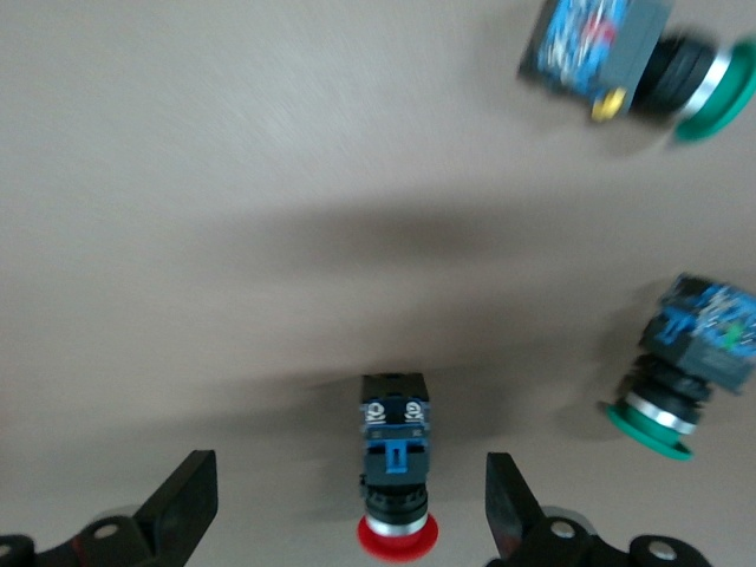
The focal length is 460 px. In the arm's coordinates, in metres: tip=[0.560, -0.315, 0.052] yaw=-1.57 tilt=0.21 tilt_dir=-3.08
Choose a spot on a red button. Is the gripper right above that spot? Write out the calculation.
Red button: pixel (396, 474)
Where the gripper would land: (356, 406)
Error right in the image ≈ 0.016 m
Error up in the image ≈ -0.025 m
Image right, in the arm's axes = (cos(yaw), sin(yaw)) = (cos(-1.57), sin(-1.57)) = (0.001, -1.000)
Image up, in the arm's axes = (-sin(yaw), cos(yaw)) = (1.000, 0.001)
Move = error right · image right + error up · image up = 0.016 · (0.001, -1.000) + (-0.025) · (1.000, 0.001) = (-0.025, -0.016) m
New position = tip + move = (0.560, -0.315) + (-0.025, -0.016) = (0.535, -0.331) m
Distance to move = √((-0.025)² + (-0.016)²) = 0.030 m
Lined up (within 0.02 m)? 0.030 ≥ 0.02, so no
